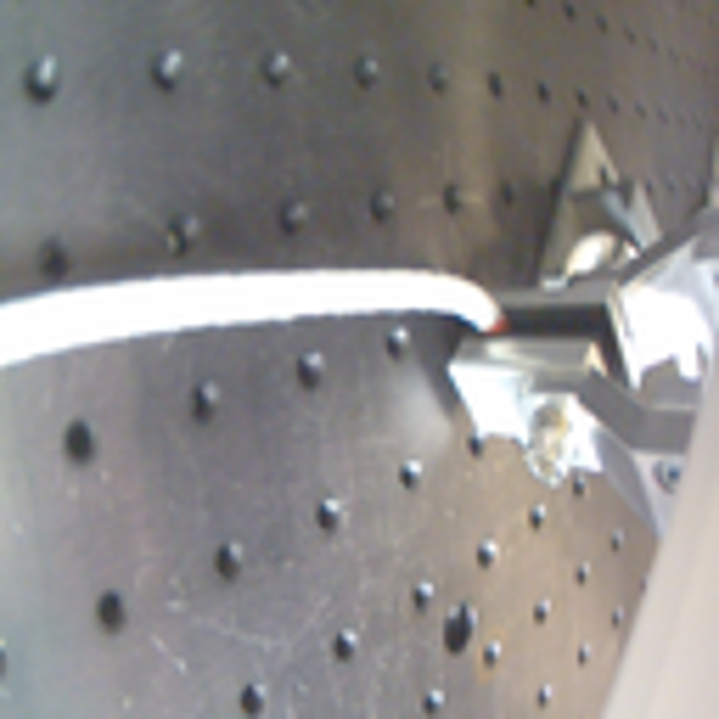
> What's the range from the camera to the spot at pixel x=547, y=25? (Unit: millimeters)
Around 178mm.
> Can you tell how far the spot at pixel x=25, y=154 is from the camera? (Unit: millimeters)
About 90mm.
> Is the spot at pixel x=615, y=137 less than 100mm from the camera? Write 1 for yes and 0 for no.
0
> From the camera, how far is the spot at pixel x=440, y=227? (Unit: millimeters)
Estimated at 147mm.
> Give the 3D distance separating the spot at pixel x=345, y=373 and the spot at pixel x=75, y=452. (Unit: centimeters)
Roughly 5.8cm in a straight line.
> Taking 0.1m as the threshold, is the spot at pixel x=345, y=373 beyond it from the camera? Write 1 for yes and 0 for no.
1
